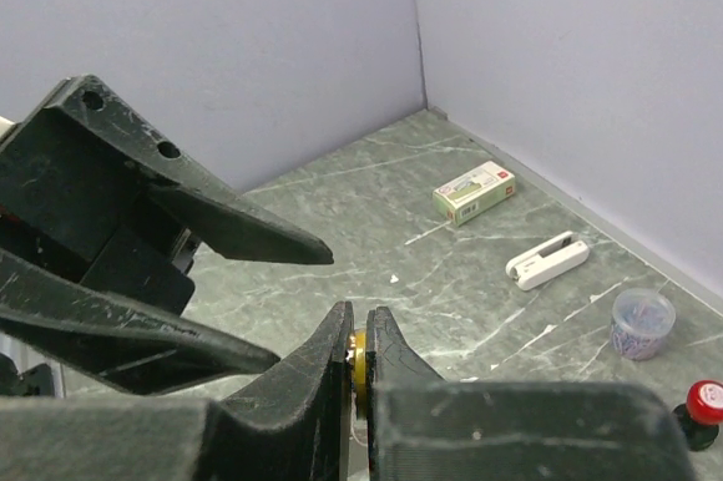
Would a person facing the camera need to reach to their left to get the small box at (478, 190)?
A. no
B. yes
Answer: B
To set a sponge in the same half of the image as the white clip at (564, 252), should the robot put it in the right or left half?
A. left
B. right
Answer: B
